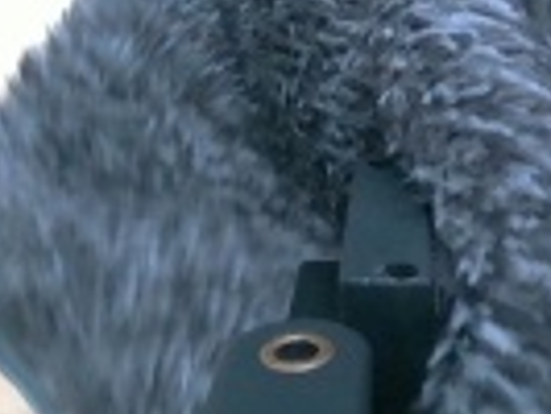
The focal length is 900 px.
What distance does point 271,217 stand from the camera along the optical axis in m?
0.122

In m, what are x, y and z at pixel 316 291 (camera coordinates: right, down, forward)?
(0.005, 0.009, 0.094)

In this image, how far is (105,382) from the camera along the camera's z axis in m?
0.119

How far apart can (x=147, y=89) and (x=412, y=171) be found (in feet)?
0.187

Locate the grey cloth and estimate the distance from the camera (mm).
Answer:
(478, 89), 93 mm

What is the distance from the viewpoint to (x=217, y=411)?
0.070m

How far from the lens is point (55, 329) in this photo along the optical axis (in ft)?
0.415

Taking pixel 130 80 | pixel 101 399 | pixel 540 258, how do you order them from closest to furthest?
pixel 540 258, pixel 101 399, pixel 130 80

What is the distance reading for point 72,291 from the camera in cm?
12.7

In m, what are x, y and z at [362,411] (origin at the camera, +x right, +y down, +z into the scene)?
(0.007, 0.016, 0.069)

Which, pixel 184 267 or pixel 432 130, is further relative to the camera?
pixel 184 267

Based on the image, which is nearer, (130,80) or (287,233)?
(287,233)

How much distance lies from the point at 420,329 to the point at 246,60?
0.212ft

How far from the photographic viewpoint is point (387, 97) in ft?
0.332

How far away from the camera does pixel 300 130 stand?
0.403ft

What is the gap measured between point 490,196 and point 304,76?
0.044 meters

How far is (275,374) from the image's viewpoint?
0.074m
